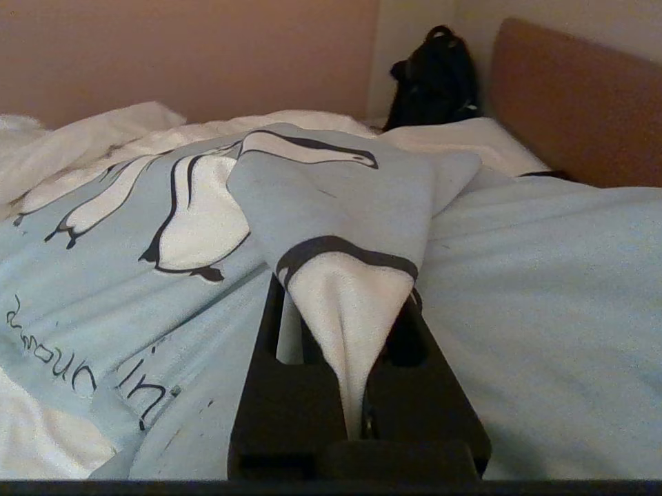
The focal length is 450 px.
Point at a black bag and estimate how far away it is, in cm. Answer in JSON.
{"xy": [436, 94], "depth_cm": 170.4}
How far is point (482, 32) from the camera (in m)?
1.627
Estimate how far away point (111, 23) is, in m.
1.940
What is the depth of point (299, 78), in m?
2.108
